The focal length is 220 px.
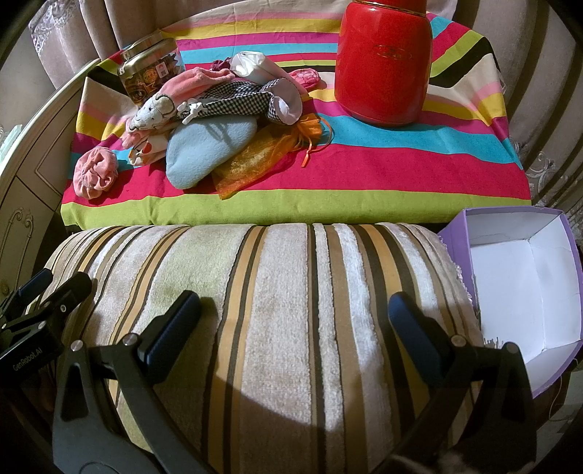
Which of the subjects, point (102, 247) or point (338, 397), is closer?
point (338, 397)

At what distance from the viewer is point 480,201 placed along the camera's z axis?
0.660 feet

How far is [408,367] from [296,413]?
2.20 inches

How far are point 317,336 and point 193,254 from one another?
0.306ft

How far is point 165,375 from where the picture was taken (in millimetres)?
63

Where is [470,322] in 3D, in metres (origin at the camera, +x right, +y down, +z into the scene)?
(0.105, 0.058, 0.094)

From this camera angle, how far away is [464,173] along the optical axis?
22.1 centimetres

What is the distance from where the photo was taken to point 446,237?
0.208 meters

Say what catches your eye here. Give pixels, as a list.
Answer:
- open purple box (517,284)
- orange mesh bag (251,160)

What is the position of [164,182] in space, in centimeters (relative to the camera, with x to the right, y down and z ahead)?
(-16.9, -5.7, 25.4)

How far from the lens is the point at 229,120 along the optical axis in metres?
0.213

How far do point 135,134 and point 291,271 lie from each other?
0.250m

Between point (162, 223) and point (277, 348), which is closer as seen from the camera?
point (277, 348)

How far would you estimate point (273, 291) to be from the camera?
115mm

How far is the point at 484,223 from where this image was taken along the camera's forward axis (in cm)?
19.5

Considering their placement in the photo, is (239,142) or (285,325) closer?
(285,325)

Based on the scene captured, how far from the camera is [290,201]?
0.733ft

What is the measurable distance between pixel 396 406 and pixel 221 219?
21.4 cm
